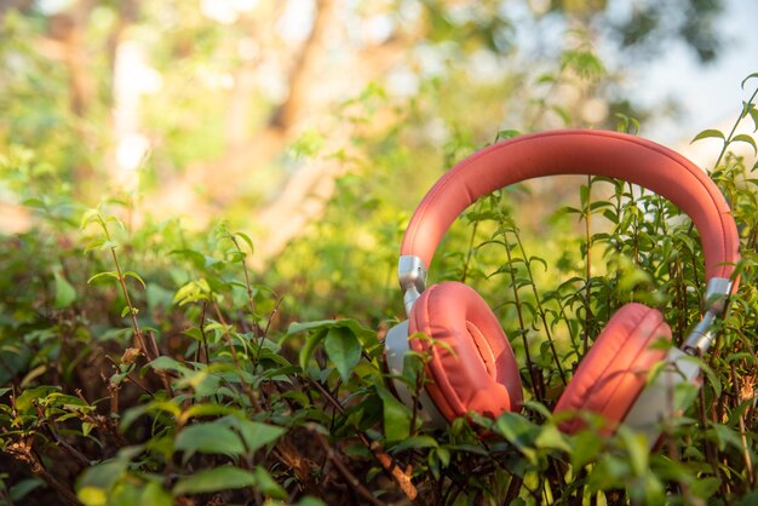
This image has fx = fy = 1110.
(1) Please report the distance between the lens and the padded headband cushion at x=578, y=161. Report lengths in centimetres. No need to be exact.
Solution: 59
(2) Please report the distance between the lens and the twig at x=377, y=452. Report lengths in centimetres. No need to be exact.
Solution: 53
(3) Please report the distance between the lens and the ear cushion at x=465, y=352. Report lengths in centimetres. No need to be exact.
Solution: 52
(4) Please report the distance between the lens and pixel x=604, y=407. Report lengths in centimetres. No need to be exact.
Solution: 48
(5) Please report the distance between the lens and the green leaf at x=214, y=481. Report lengths in centimetres. No need to be exact.
Solution: 42
(6) Please report the distance between the lens and the white plastic accent on headphone at x=396, y=371. Report lengths in centimetres. No need to be exact.
Solution: 53
(7) Tell me the distance from the viewpoint to pixel x=510, y=426. Report lengths in centimetres. No need to be exact.
Solution: 48
